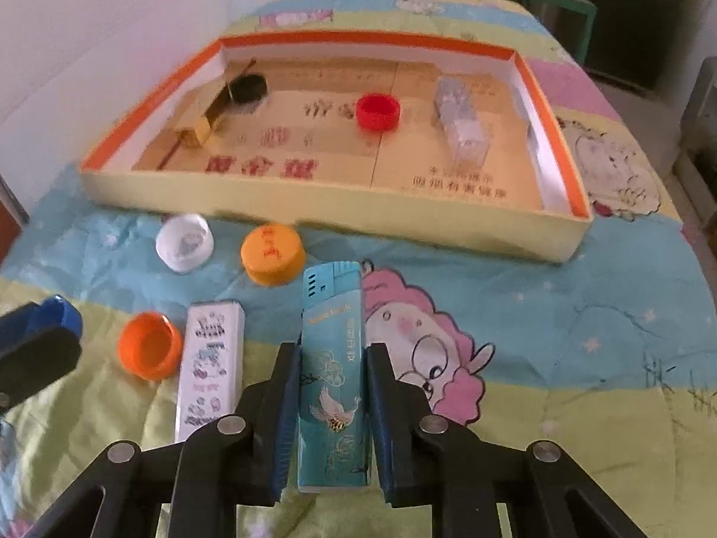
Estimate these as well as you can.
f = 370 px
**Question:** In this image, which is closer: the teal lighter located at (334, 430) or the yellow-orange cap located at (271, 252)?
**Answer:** The closer one is the teal lighter.

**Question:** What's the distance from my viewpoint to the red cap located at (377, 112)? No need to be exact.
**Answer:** 24 centimetres from the camera.

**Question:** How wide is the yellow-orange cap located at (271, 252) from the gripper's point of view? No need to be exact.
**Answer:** 3 centimetres or so.

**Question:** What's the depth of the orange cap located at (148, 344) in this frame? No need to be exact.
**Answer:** Roughly 15 centimetres from the viewpoint.

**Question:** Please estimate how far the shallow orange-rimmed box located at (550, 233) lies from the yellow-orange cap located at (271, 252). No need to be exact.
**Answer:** My estimate is 13 centimetres.

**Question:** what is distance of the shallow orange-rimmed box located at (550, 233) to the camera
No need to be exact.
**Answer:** The camera is 15 centimetres from the shallow orange-rimmed box located at (550, 233).

